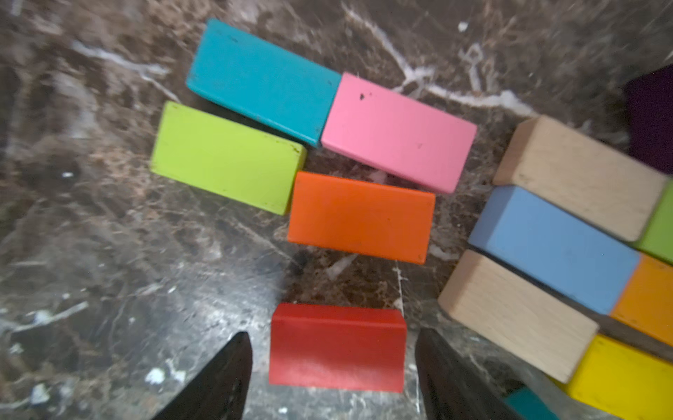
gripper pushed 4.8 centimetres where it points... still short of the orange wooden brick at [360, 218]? no
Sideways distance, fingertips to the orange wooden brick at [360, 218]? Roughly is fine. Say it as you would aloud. right one centimetre
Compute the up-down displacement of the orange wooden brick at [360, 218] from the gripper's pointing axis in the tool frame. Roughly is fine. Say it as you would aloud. up four centimetres
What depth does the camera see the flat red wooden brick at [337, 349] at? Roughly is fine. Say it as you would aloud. ten centimetres
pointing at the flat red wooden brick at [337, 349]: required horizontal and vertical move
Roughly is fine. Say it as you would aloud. right zero centimetres; down one centimetre
